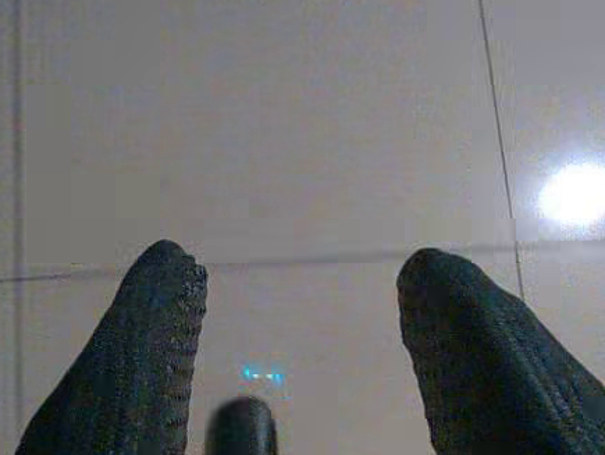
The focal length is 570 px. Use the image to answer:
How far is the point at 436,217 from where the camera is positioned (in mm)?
681

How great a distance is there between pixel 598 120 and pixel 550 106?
0.065 metres

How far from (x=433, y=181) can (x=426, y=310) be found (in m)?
0.614

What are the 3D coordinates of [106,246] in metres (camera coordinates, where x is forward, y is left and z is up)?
(0.610, 0.219, -0.022)

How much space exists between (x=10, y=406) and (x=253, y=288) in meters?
0.288

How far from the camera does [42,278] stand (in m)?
0.593

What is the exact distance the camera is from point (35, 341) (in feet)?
1.911

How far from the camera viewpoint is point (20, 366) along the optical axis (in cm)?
57.4

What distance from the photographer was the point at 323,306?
0.636 m

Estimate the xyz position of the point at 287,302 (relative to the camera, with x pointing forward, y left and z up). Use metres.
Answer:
(0.630, 0.018, -0.085)

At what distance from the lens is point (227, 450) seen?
57.1 centimetres

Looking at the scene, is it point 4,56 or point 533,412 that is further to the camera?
point 4,56

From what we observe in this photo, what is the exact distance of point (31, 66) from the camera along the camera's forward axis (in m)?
0.626

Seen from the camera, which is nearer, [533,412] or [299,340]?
[533,412]

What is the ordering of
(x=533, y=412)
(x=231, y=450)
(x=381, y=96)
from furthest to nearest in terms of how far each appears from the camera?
(x=381, y=96), (x=231, y=450), (x=533, y=412)

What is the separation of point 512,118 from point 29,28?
0.592 meters

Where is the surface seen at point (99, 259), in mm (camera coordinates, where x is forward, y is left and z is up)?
(606, 226, -36)

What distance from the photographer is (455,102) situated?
713 mm

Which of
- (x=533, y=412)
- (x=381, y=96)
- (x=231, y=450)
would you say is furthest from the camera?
(x=381, y=96)

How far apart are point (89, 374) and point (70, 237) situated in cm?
58.8

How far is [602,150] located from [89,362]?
0.784 m

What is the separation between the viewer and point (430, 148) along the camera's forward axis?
69.5 centimetres

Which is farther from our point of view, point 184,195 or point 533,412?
point 184,195
